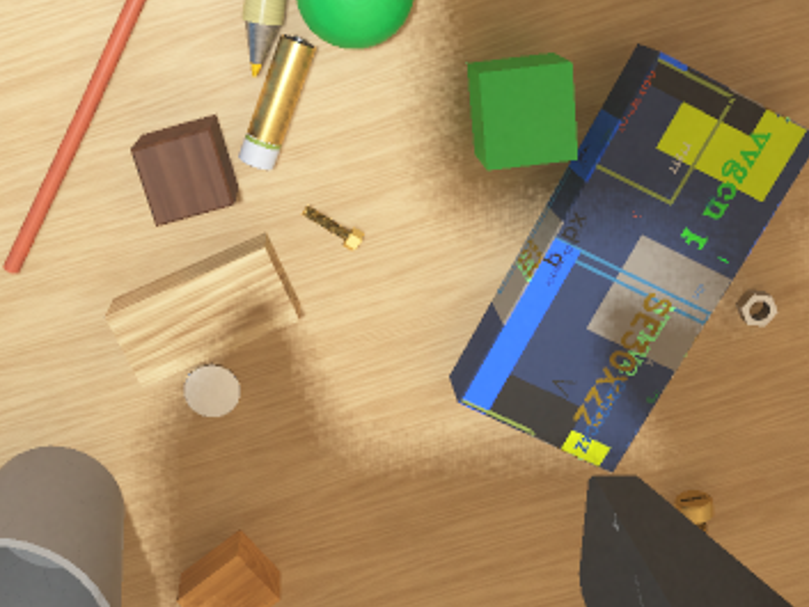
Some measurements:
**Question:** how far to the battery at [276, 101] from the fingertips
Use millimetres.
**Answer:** 288

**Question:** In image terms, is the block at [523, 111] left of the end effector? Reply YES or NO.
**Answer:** NO.

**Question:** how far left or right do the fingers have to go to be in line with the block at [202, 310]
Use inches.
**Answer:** left by 1.3

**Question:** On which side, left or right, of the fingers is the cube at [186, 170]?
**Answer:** left

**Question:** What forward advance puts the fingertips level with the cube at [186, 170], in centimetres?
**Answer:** 27.1

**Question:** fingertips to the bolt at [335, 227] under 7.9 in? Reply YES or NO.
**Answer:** NO.

